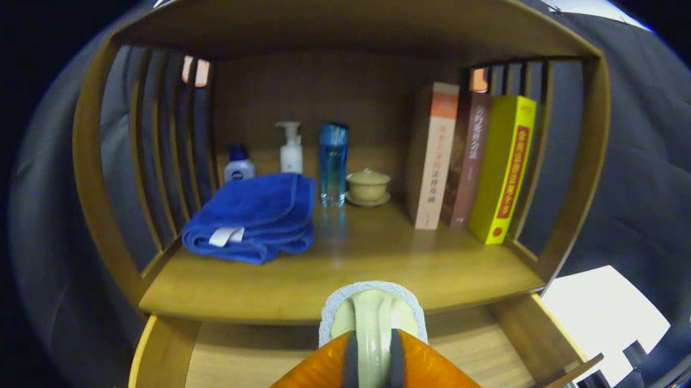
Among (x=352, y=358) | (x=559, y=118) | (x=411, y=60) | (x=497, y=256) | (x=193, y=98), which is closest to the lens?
(x=352, y=358)

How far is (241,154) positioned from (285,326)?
379mm

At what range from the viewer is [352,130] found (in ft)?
1.719

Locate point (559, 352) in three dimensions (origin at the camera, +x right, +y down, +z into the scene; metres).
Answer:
(0.269, 0.217, 0.168)

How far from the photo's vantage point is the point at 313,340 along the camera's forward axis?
30.7cm

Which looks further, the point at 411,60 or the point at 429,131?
the point at 411,60

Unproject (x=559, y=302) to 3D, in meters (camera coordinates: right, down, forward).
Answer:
(0.466, 0.251, 0.359)

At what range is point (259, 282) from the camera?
0.274 meters

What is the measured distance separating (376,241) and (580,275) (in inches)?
24.20

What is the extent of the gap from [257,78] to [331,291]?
0.485m

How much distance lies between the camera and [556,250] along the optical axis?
246 mm

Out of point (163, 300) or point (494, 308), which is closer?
point (163, 300)

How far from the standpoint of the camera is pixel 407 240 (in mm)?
384

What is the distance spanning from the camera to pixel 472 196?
405mm

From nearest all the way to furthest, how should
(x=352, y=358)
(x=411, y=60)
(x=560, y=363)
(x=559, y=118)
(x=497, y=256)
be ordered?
(x=352, y=358), (x=560, y=363), (x=497, y=256), (x=411, y=60), (x=559, y=118)

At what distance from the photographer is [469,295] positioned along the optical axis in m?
0.251

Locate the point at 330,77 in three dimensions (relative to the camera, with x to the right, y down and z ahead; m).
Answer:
(-0.038, -0.280, 0.478)

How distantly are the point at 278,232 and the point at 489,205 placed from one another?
0.325 m

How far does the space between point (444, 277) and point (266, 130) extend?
458 mm

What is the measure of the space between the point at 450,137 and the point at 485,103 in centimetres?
9.7

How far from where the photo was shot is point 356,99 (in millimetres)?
500

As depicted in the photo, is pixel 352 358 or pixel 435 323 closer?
pixel 352 358

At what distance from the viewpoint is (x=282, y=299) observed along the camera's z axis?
0.249 m
